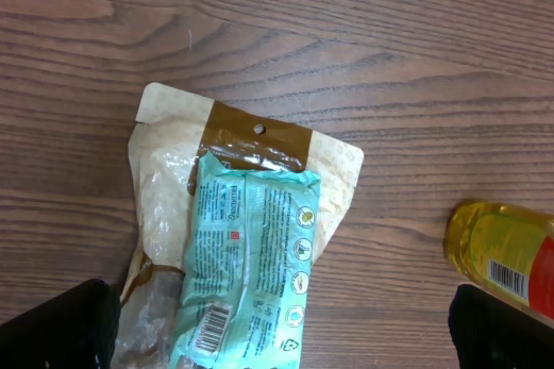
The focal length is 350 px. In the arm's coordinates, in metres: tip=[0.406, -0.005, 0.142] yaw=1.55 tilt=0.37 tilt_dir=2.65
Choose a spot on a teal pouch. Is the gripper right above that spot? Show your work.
Teal pouch: at (249, 250)
Where the gripper would land: (245, 214)
Error right in the picture ≈ 0.002 m
Error up in the picture ≈ -0.021 m
Picture right, in the arm's axes = (cos(yaw), sin(yaw)) = (cos(1.55), sin(1.55)) = (0.021, 1.000)
Picture up, in the arm's axes = (-sin(yaw), cos(yaw)) = (-1.000, 0.021)
Move = error right × picture right + error up × picture up = 0.002 × (0.021, 1.000) + (-0.021) × (-1.000, 0.021) = (0.021, 0.002) m
New position = tip + move = (0.406, -0.005) + (0.021, 0.002) = (0.427, -0.003) m
Distance to move = √(0.021² + 0.002²) = 0.021 m
Lined up (within 0.02 m)? 0.021 ≥ 0.02, so no
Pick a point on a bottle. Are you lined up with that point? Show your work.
Bottle: at (539, 266)
Where the gripper would land: (245, 214)
Error right in the picture ≈ 0.170 m
Error up in the picture ≈ -0.028 m
Picture right, in the arm's axes = (cos(yaw), sin(yaw)) = (cos(1.55), sin(1.55)) = (0.021, 1.000)
Picture up, in the arm's axes = (-sin(yaw), cos(yaw)) = (-1.000, 0.021)
Move = error right × picture right + error up × picture up = 0.170 × (0.021, 1.000) + (-0.028) × (-1.000, 0.021) = (0.032, 0.169) m
New position = tip + move = (0.406, -0.005) + (0.032, 0.169) = (0.438, 0.164) m
Distance to move = √(0.032² + 0.169²) = 0.172 m
Lined up (within 0.02 m)? 0.172 ≥ 0.02, so no
